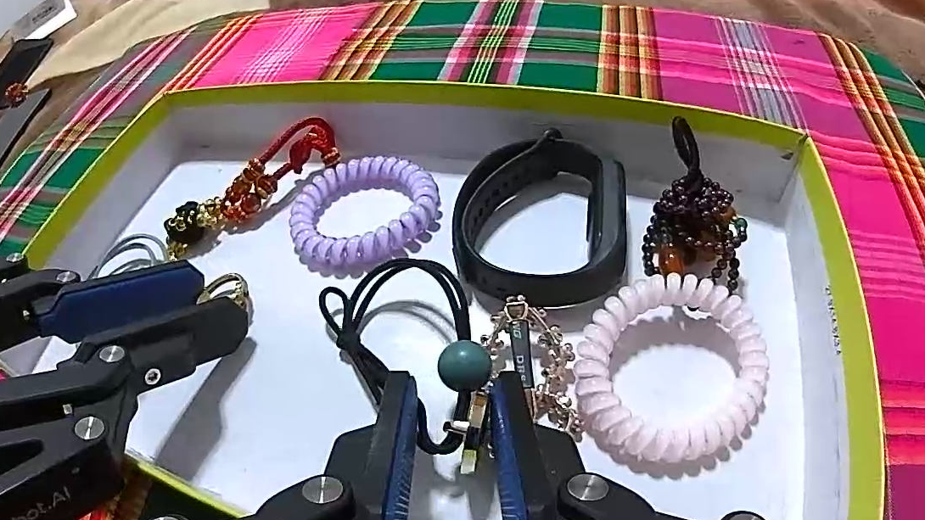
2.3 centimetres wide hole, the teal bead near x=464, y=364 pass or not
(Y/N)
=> Y
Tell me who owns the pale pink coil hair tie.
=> Can't tell from the photo.
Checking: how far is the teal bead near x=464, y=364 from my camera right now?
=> 12 centimetres
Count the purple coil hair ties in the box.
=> Just one.
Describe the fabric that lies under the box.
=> It is a plaid cloth in bright pink and green with stripes of other colours.
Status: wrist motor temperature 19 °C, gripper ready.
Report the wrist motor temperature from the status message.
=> The wrist motor temperature is 19 °C.
